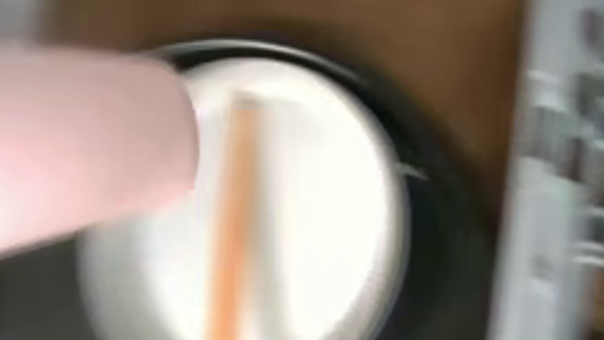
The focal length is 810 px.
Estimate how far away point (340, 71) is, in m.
0.427
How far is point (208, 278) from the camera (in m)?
0.456
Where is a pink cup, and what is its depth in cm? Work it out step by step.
Position in the image: (76, 116)
Edge pixels: (47, 47), (80, 229)
Size in pixels = sqrt((80 - 47)**2 + (229 - 47)**2) = 185 px
Physical size ~ 8.0 cm
Distance from the camera = focal length * physical size / size in pixels = 810 * 8.0 / 185 = 35.0 cm
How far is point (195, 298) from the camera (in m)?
0.457
